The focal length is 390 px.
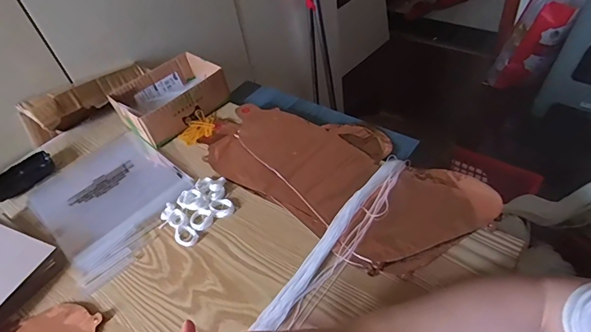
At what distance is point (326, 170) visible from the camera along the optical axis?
24.80 inches

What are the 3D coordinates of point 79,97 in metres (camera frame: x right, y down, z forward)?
(-0.416, -0.131, 0.757)

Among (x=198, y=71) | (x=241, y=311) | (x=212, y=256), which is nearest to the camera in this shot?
(x=241, y=311)

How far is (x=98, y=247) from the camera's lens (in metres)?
0.573

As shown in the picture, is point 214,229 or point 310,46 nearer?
point 214,229

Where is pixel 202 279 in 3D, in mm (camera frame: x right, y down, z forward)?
(-122, 149, 516)

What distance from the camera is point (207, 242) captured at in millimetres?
557

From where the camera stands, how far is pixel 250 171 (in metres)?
0.638

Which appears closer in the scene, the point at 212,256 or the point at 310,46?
the point at 212,256

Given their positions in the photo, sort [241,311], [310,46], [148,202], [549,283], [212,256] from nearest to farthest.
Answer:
[549,283], [241,311], [212,256], [148,202], [310,46]

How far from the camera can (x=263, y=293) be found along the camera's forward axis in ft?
1.619

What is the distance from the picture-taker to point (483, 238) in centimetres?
51.0

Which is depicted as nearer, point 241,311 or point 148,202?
point 241,311

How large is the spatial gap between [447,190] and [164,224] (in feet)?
1.393

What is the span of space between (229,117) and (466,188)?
435 millimetres

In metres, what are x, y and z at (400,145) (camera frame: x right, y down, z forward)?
(0.184, -0.036, 0.689)

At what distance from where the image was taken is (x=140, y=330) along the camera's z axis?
0.479 meters

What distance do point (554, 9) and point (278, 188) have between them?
1911 millimetres

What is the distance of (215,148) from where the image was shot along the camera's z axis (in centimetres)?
67.8

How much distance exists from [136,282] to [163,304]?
0.181 feet

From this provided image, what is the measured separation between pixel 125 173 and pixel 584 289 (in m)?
0.647

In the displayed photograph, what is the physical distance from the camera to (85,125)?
798 millimetres

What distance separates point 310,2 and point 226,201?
873mm
